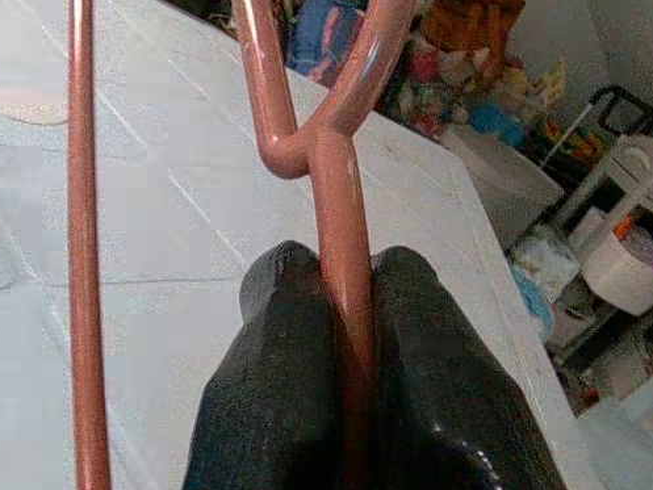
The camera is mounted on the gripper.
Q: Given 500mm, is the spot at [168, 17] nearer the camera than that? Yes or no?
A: No.
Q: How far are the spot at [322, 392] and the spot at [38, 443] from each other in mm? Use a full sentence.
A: In the real scene, the spot at [322, 392] and the spot at [38, 443] are separated by 153mm, point to point.
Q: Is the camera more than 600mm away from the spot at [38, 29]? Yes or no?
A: No.
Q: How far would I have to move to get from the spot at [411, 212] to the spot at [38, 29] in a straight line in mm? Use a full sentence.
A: The real-world distance between the spot at [411, 212] and the spot at [38, 29] is approximately 369mm.
